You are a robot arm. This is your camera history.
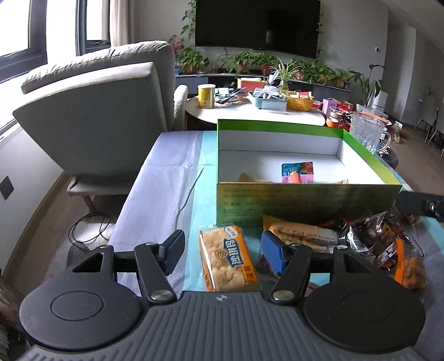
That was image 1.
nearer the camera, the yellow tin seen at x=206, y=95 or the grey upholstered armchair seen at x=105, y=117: The grey upholstered armchair.
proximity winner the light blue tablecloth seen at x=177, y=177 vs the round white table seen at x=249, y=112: The light blue tablecloth.
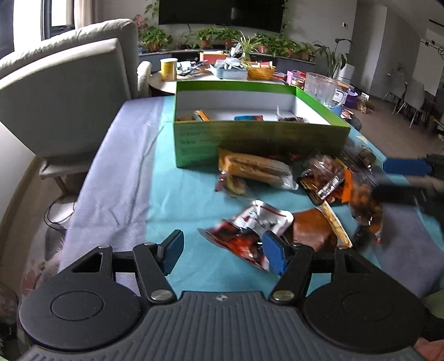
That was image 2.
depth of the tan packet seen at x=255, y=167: 26 cm.
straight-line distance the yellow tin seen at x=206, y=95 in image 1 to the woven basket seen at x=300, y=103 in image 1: 51 cm.
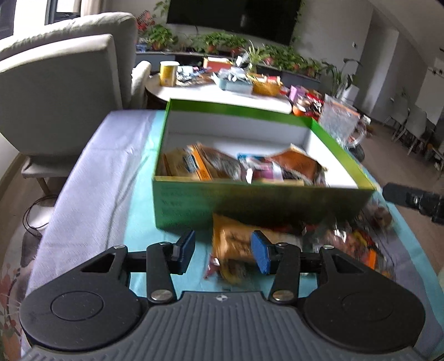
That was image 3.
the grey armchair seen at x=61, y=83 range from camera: 37 cm.
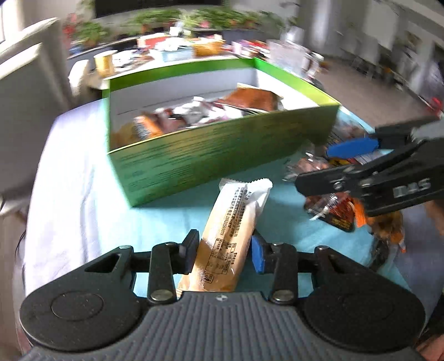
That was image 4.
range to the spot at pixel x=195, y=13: 191 cm.
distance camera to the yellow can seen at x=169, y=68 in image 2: 90 cm.
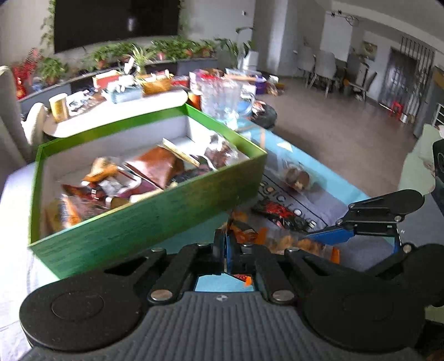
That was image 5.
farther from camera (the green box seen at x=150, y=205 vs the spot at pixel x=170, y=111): The spot at pixel x=170, y=111.
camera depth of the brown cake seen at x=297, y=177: 29 cm.
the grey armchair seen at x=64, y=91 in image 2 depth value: 46 cm.
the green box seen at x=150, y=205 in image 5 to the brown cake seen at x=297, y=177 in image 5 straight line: 21 cm.
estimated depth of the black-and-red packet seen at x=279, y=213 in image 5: 25 cm.
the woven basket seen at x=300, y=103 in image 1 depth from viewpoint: 102 cm.
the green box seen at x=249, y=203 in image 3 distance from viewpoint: 20 cm.
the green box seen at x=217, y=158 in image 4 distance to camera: 20 cm.
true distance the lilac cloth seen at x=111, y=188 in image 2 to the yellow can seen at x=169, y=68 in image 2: 89 cm.
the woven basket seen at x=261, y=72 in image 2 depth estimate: 104 cm.
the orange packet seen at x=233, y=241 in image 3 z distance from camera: 18 cm.
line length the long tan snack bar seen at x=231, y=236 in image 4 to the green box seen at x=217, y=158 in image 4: 8 cm.
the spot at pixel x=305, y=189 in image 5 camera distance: 29 cm.
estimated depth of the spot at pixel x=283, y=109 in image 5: 231 cm.
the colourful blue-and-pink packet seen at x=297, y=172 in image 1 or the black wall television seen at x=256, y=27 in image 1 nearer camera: The colourful blue-and-pink packet.
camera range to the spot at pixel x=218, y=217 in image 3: 20 cm.
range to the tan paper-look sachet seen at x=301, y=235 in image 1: 21 cm.
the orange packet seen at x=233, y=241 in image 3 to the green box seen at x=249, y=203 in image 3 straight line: 4 cm.
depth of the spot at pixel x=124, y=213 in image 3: 21 cm.
